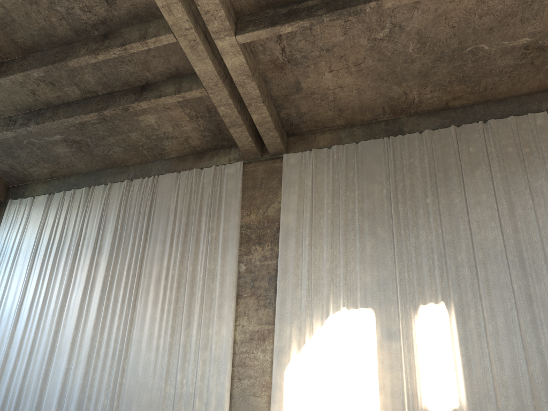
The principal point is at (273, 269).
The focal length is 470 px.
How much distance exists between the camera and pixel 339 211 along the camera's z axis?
10.8m

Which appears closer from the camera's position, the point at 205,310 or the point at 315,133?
the point at 205,310

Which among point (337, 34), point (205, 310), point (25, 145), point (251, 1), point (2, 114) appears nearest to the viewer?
point (251, 1)

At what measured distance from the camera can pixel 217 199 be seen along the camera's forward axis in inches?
468

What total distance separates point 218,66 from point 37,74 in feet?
12.7

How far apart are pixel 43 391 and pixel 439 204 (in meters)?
10.0

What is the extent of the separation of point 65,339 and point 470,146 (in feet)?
34.6

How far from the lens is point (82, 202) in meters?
13.4

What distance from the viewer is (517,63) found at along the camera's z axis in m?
9.93

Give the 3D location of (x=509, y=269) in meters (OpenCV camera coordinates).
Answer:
(4.54, 0.02, 9.07)

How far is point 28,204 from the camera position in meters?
14.0

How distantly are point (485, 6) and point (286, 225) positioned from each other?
18.9 feet

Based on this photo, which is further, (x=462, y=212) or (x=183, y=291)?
(x=183, y=291)

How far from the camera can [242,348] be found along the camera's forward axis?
1022 cm

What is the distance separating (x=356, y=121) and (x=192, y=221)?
15.7ft

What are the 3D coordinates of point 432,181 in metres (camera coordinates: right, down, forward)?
(3.48, -1.92, 10.35)

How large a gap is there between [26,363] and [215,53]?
8.57 m

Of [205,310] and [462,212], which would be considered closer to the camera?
[462,212]

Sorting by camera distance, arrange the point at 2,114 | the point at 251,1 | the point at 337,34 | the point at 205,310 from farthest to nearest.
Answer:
the point at 2,114 → the point at 205,310 → the point at 337,34 → the point at 251,1

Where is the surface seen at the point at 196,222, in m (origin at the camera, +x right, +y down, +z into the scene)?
(-1.95, -1.17, 11.80)

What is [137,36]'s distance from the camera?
30.3 feet

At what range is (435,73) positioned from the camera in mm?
10237

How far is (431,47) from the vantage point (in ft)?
31.6
